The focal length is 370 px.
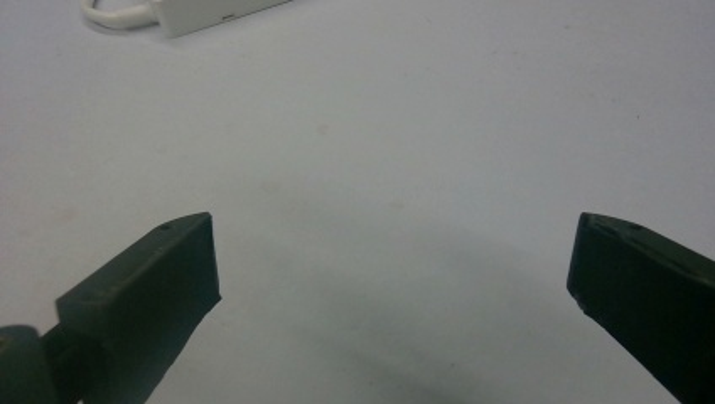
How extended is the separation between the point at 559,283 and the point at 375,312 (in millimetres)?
76

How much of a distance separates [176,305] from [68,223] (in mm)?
124

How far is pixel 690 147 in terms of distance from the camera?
19.0 cm

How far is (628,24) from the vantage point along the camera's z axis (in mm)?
252

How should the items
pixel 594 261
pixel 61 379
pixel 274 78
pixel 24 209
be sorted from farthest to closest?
pixel 274 78 → pixel 24 209 → pixel 594 261 → pixel 61 379

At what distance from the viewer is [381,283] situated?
0.480 feet

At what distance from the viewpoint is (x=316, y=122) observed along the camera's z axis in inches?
7.67

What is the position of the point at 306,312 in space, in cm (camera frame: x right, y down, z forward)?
(-1.9, 4.2, 13.9)

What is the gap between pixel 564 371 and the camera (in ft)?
0.425

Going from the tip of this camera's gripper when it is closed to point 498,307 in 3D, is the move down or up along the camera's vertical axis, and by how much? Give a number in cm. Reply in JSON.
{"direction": "down", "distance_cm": 3.5}

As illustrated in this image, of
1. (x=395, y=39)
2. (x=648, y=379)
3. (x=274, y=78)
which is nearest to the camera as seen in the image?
(x=648, y=379)

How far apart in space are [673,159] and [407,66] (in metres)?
0.149

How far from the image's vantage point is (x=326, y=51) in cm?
22.9

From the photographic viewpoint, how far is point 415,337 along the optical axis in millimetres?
135

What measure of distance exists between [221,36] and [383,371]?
0.221 metres

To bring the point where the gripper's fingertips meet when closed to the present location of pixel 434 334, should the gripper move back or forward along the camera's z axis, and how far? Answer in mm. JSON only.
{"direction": "forward", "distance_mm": 24}

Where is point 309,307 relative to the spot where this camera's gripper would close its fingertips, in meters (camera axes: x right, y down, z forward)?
(-0.027, 0.034, 0.028)

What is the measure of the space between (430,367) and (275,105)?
15.1 centimetres

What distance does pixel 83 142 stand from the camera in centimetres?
18.5

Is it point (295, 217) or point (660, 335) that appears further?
point (295, 217)

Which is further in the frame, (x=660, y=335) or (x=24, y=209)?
(x=24, y=209)

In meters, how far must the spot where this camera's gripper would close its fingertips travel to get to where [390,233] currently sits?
0.048

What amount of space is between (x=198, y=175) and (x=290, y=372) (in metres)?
0.100

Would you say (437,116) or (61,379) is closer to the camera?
(61,379)

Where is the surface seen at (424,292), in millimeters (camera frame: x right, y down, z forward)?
(27, 36, 145)

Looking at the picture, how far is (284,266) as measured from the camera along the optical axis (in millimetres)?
149

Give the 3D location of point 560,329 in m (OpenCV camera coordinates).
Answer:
(0.077, 0.048, 0.138)
